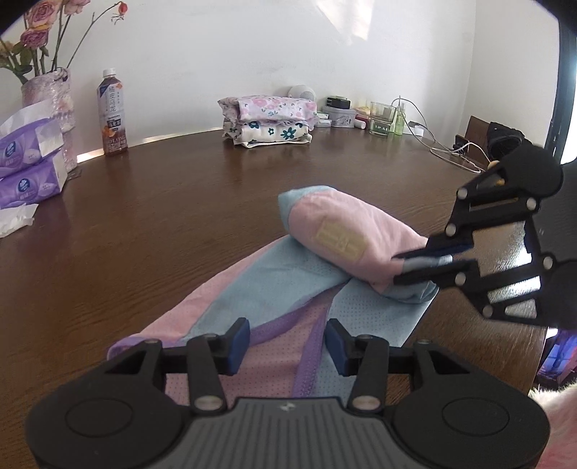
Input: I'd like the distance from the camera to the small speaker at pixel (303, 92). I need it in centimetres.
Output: 66.8 centimetres
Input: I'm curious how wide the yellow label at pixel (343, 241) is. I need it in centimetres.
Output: 2.0 centimetres
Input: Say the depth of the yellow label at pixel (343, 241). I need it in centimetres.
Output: 19.7 centimetres
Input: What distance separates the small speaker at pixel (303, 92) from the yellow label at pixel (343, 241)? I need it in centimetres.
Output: 67.1 centimetres
